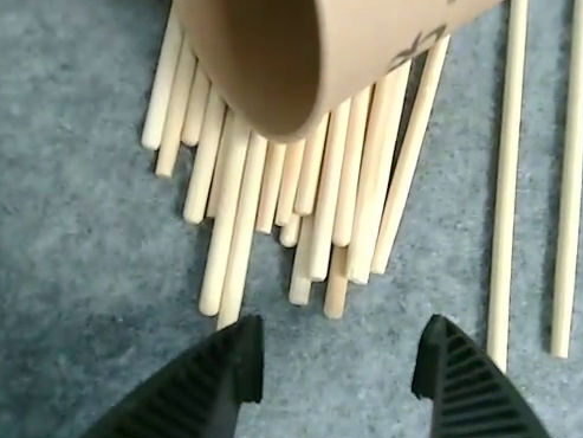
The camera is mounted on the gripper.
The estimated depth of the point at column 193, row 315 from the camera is 5.9 inches.
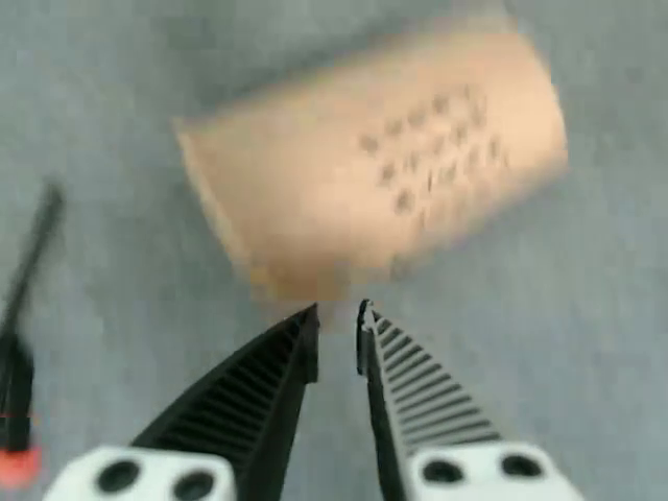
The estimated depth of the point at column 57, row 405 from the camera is 8.3 inches.
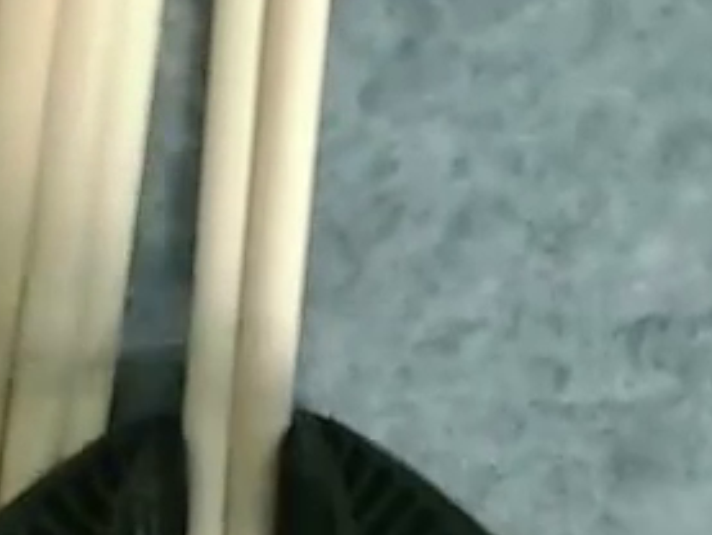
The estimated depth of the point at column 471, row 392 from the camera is 5.3 inches.
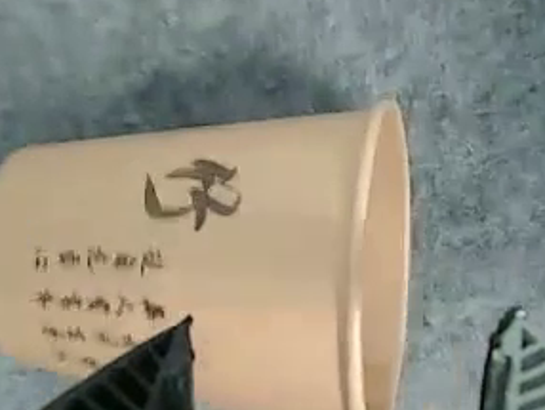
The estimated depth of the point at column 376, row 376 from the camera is 7.5 inches.
